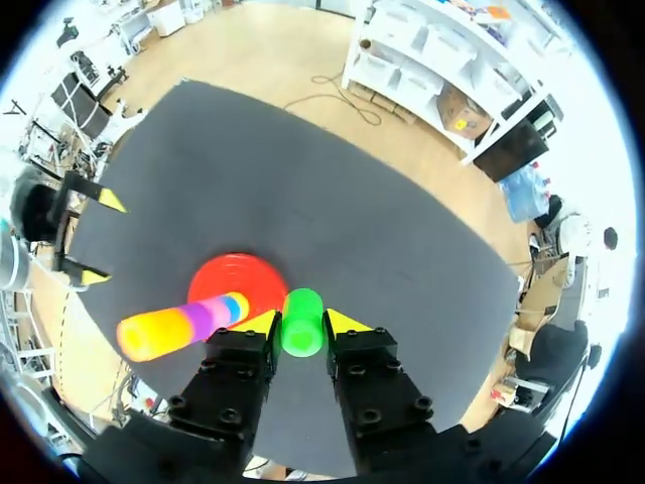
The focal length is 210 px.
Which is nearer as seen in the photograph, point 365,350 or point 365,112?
point 365,350

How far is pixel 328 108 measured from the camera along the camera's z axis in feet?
4.25

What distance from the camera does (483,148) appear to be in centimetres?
100.9

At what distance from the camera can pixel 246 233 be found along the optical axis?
0.35 metres

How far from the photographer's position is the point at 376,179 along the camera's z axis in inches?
15.07

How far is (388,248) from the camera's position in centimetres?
36.0

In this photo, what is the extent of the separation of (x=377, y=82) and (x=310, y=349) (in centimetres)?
161.7

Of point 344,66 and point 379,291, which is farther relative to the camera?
point 344,66

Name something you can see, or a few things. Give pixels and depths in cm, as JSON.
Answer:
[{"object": "green cylinder", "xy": [301, 323], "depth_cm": 10.7}]

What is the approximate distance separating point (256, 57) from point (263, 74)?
325mm

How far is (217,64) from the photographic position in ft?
4.56

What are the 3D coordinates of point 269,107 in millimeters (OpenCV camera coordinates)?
(-87, -280, 402)

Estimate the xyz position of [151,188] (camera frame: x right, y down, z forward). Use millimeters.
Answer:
(-336, -100, 355)

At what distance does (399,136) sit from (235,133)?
4.173 ft

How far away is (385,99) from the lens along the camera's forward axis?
125.2 centimetres

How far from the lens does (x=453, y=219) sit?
0.38 meters

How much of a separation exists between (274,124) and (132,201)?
357 mm

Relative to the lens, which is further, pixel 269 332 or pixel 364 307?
pixel 364 307
